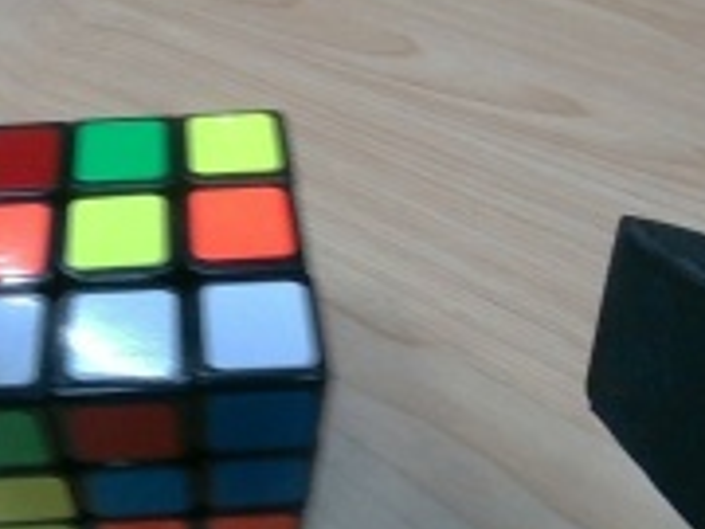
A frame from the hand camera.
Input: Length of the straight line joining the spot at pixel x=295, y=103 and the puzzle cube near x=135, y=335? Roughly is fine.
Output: 13 centimetres
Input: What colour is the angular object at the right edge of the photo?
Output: Black
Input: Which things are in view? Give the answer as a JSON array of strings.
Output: ["puzzle cube", "wood-grain surface", "dark angular gripper part"]
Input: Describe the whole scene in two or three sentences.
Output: A scrambled puzzle cube with coloured stickers and black edges sits on a light wood-grain surface, partly cut off at the left of the view. A dark, angular shape, probably part of the gripper, comes in from the right edge. The picture is slightly blurry.
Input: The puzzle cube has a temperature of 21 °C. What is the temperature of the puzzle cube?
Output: 21 °C
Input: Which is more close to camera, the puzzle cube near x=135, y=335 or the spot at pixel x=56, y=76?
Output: the puzzle cube near x=135, y=335
